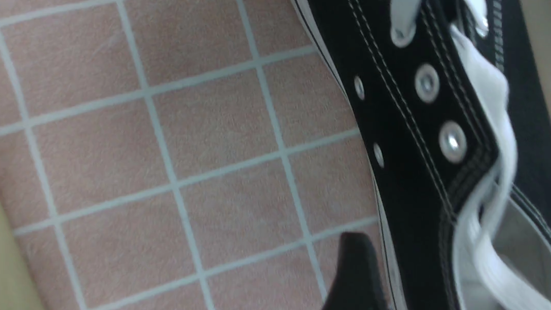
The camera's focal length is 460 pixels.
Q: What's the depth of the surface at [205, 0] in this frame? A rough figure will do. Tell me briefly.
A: The distance between the lens and the surface at [205, 0] is 20 cm.
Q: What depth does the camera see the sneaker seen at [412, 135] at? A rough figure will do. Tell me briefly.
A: The camera sees the sneaker seen at [412, 135] at a depth of 14 cm.
